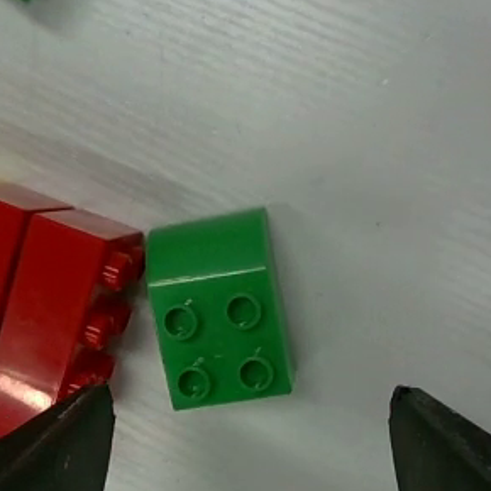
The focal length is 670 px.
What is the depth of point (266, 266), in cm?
16.3
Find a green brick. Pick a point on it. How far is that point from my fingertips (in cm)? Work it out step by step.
Where the fingertips would meet: pixel (248, 400), depth ≈ 14.9 cm
Green brick: pixel (219, 332), depth ≈ 16.6 cm
Ahead = object depth - fingertip depth = 16.6 - 14.9 = 1.7 cm
Right of the fingertips ≈ -0.7 cm
Down from the fingertips ≈ -1.4 cm
Total distance = √(ahead² + right² + down²) = √(1.7² + (-0.7)² + (-1.4)²) = 2.3 cm
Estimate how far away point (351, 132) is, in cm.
17.3
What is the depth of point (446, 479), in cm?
10.5
